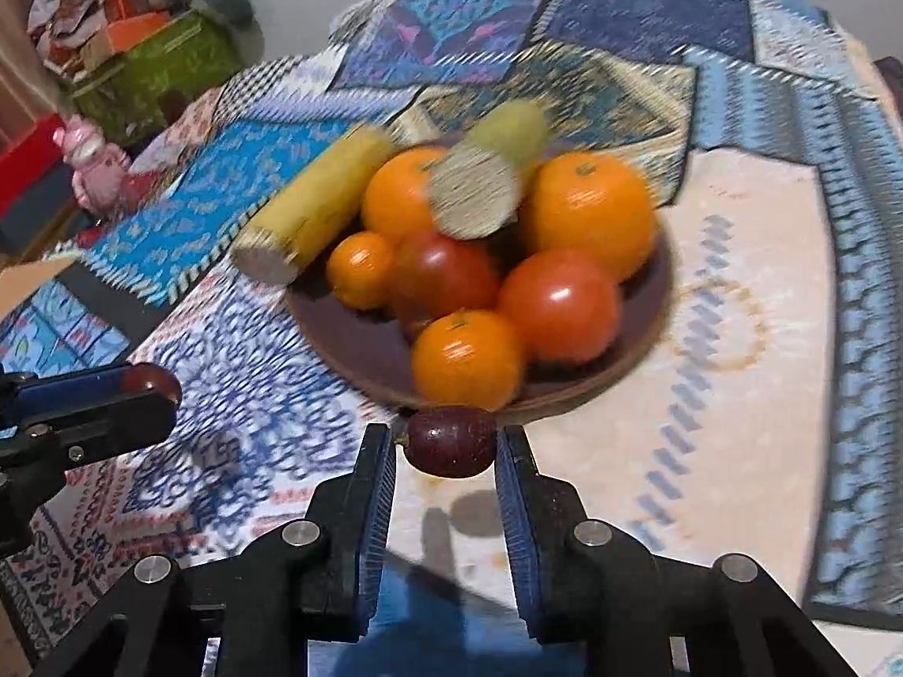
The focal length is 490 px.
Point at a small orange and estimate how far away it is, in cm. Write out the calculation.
Position in the image: (469, 357)
Endpoints: (411, 353), (524, 364)
Apparent size = √((524 - 411)² + (364 - 353)²) = 114 px
True size ≈ 3.9 cm
Distance = focal length · true size / apparent size = 490 · 3.9 / 114 = 16.8 cm
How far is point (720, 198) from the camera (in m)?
0.24
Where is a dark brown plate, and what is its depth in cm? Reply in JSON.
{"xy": [364, 346], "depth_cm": 21.0}
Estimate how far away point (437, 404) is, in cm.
16.5
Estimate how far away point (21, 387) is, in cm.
12.3
